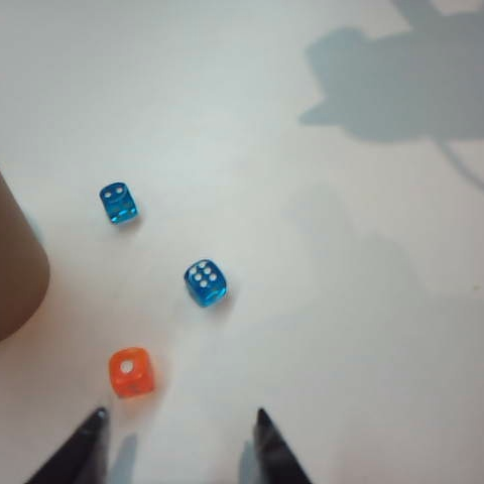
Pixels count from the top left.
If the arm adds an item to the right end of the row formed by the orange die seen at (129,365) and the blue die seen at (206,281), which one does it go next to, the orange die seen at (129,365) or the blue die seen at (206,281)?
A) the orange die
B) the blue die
B)
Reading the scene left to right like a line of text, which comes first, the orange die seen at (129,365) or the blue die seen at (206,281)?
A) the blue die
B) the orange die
B)
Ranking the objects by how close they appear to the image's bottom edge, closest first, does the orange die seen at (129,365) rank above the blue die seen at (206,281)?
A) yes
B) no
A)
